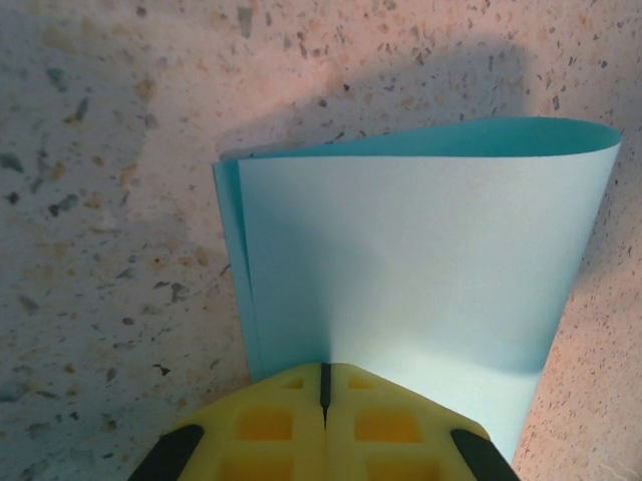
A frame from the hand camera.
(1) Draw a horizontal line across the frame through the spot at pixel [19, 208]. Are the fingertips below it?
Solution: Yes.
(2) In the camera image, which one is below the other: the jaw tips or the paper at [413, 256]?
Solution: The jaw tips.
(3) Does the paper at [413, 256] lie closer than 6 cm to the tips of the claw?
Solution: Yes.
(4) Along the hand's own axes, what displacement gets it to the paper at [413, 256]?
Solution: 1.9 cm to the right, then 3.1 cm up, then 0.8 cm forward.
